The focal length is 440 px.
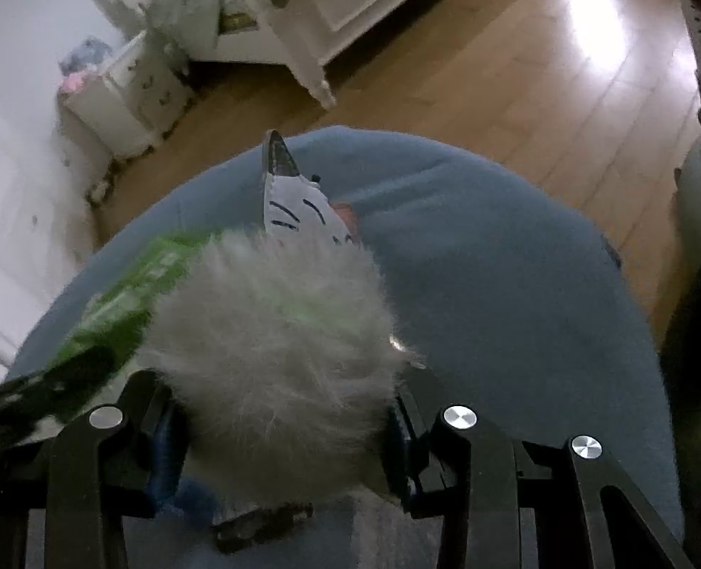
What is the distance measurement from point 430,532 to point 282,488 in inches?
3.55

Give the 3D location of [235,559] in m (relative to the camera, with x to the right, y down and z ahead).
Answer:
(-0.047, 0.133, 0.174)

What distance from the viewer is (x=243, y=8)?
4.804 feet

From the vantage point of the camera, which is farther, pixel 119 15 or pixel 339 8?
pixel 119 15

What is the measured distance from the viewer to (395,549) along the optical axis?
0.15 meters

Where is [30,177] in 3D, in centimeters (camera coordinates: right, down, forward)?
(-143.7, -45.7, 156.4)

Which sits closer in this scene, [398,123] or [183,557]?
[183,557]

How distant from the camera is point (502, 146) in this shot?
3.517ft

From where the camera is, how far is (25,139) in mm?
1794

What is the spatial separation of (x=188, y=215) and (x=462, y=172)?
249 millimetres

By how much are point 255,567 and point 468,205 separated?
0.21 m

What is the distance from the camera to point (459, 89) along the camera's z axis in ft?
4.22

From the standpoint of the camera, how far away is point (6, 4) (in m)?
1.70

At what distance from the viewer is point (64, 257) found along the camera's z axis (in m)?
1.37

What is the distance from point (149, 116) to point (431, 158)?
102.41 inches

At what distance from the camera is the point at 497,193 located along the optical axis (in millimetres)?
227

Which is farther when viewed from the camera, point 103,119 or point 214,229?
point 103,119
